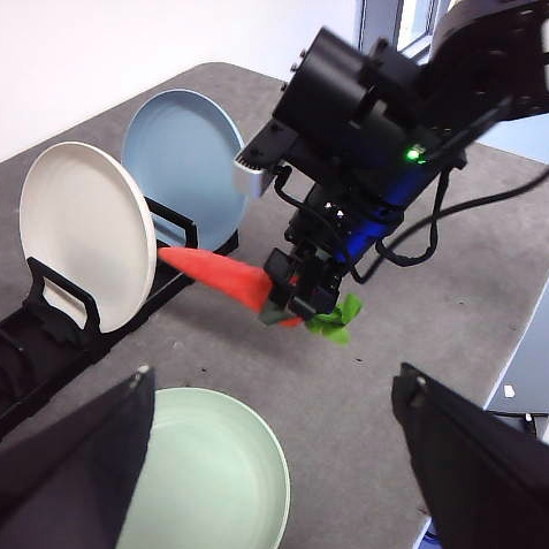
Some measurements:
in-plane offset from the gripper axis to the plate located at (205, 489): Left: 6.3 cm / down: 26.5 cm.
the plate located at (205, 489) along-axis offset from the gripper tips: 25.1 cm.
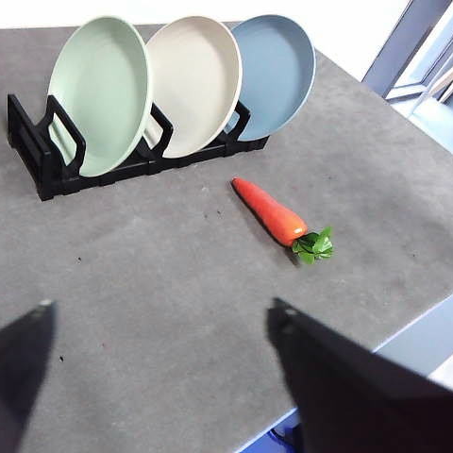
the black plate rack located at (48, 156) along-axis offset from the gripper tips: 37.2 cm.
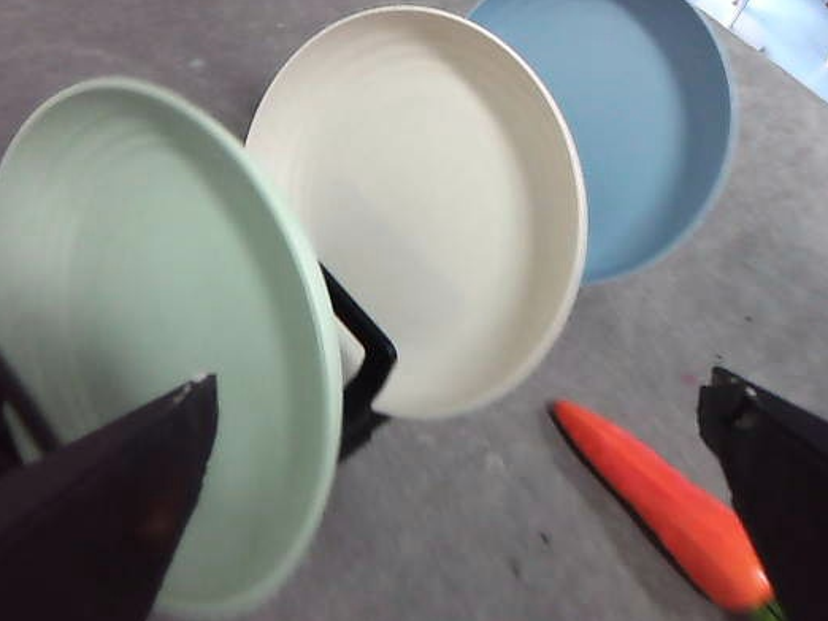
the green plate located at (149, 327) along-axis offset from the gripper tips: 15.9 cm.
